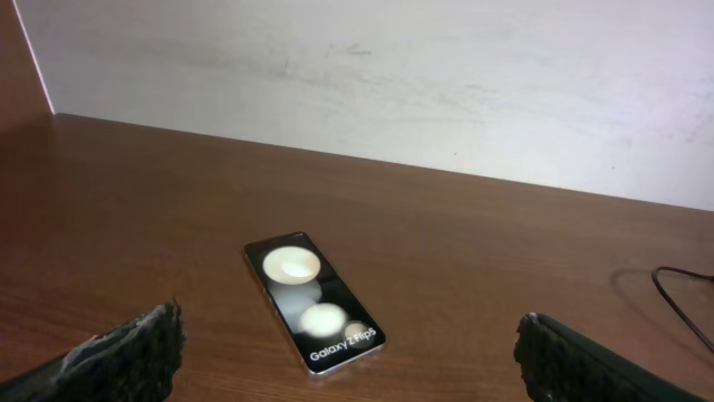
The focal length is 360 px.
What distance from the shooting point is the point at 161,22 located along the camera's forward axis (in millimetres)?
541

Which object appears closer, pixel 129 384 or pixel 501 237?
pixel 129 384

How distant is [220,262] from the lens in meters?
0.359

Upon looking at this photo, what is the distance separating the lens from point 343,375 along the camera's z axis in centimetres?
27.2

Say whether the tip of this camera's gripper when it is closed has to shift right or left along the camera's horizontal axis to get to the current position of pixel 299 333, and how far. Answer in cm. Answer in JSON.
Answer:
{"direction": "left", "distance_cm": 4.7}

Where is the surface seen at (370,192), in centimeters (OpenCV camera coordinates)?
(1.9, -1.4, 52.7)

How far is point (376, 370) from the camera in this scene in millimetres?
279

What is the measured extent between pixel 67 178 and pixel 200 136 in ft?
0.675

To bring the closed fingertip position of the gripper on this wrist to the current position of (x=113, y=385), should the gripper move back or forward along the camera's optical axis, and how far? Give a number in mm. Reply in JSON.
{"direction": "back", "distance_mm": 26}

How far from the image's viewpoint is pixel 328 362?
0.906 ft

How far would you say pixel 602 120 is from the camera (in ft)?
1.856

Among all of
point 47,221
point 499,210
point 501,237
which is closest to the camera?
point 47,221

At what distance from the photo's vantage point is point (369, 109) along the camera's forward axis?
1.919 ft

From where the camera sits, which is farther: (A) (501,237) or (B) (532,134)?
(B) (532,134)

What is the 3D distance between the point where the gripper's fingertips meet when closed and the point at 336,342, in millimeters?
214

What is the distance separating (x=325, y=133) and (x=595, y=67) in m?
0.422

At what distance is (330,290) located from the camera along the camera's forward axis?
1.119 ft

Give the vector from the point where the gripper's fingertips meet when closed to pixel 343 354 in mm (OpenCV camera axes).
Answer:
(-11, 86, 188)

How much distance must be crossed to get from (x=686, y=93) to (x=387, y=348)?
0.598 metres

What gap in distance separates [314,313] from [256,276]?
73mm

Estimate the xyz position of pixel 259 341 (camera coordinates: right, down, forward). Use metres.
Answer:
(-0.078, 0.111, 0.288)

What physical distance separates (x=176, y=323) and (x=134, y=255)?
0.310 meters

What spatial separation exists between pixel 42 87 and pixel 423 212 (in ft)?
2.135

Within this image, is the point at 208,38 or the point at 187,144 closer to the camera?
the point at 208,38

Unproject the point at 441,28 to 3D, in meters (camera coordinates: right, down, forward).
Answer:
(0.121, -0.250, 0.520)

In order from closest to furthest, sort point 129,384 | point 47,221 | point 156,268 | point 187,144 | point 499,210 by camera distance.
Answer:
point 129,384 → point 156,268 → point 47,221 → point 499,210 → point 187,144

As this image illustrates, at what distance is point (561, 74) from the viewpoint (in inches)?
21.19
